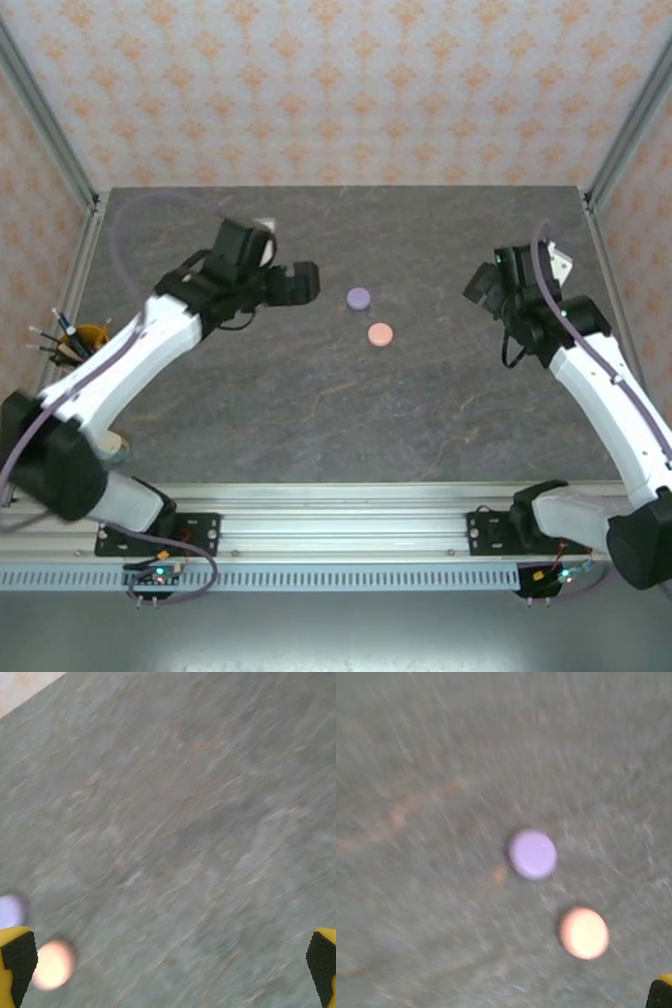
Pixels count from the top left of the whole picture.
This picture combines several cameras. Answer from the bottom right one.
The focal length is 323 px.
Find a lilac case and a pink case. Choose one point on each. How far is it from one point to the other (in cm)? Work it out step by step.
Lilac case: at (532, 853), depth ≈ 31.6 cm
Pink case: at (584, 933), depth ≈ 31.4 cm
Gap in the image plane ≈ 9.3 cm
Depth gap = 31.6 − 31.4 = 0.2 cm
Straight-line distance = √(gap in the image plane² + depth gap²) = √(9.3² + 0.2²) = 9.3 cm
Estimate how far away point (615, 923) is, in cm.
34.9
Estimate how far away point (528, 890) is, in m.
0.327
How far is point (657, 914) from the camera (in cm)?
36.9
